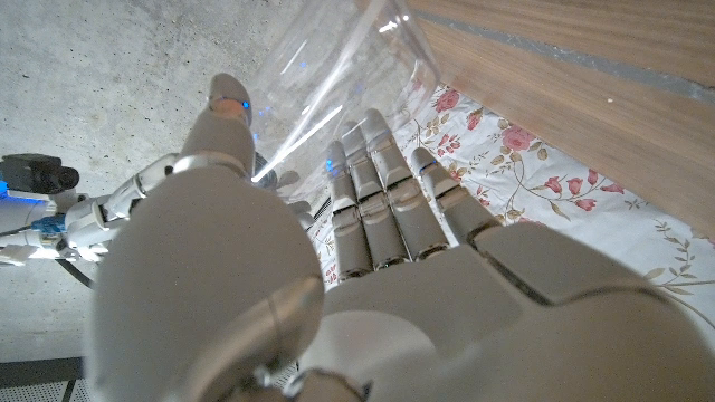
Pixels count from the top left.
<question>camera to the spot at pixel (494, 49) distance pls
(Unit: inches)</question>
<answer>Approximately 12.0 inches</answer>
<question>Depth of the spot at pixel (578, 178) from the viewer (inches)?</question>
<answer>Approximately 15.7 inches</answer>
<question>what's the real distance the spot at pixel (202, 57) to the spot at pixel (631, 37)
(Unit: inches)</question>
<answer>Approximately 26.8 inches</answer>
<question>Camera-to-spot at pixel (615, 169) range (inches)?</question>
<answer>Approximately 12.8 inches</answer>
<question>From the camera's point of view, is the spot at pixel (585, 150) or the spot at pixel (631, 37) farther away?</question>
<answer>The spot at pixel (585, 150)</answer>
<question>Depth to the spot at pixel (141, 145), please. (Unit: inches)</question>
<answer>Approximately 24.0 inches</answer>
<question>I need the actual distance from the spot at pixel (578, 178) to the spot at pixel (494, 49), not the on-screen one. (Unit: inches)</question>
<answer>Approximately 9.9 inches</answer>
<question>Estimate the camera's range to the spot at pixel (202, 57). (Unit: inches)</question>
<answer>Approximately 21.8 inches</answer>
